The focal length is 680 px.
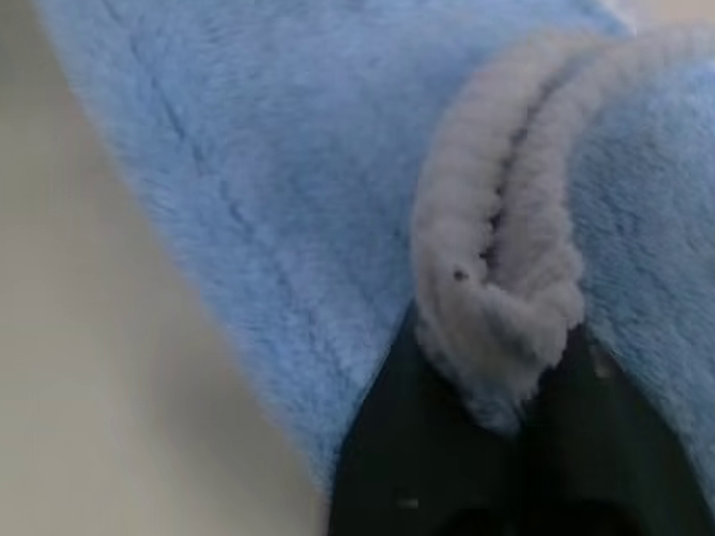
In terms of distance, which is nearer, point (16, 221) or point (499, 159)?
point (499, 159)

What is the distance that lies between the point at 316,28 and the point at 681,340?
0.256ft

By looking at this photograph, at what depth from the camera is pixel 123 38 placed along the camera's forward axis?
11.8 centimetres

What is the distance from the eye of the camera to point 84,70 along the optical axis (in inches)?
4.62

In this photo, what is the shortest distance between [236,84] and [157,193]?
0.074 ft

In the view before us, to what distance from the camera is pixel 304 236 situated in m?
0.100

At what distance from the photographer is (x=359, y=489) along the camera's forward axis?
0.196ft

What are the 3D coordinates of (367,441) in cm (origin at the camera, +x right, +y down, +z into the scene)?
(0.1, 1.6, 6.2)

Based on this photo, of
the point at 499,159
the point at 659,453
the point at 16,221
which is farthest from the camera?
the point at 16,221

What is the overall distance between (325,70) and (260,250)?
0.034 metres

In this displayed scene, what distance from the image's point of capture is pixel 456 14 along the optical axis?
0.384ft

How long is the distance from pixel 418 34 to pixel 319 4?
1.9cm

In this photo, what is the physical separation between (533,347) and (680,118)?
54 millimetres

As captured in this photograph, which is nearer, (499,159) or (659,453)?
(659,453)

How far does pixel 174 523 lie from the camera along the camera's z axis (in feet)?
0.335

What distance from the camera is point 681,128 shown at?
0.311ft

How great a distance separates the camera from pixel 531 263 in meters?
0.069

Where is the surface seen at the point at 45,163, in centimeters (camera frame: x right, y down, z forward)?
(-5.3, -1.8, 11.8)

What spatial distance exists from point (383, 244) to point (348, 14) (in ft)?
0.155

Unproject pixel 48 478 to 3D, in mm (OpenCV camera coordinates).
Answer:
(-47, 32, 106)

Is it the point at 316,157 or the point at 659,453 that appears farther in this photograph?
the point at 316,157

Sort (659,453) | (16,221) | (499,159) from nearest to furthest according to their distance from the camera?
(659,453) → (499,159) → (16,221)

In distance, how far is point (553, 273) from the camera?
6.8 cm
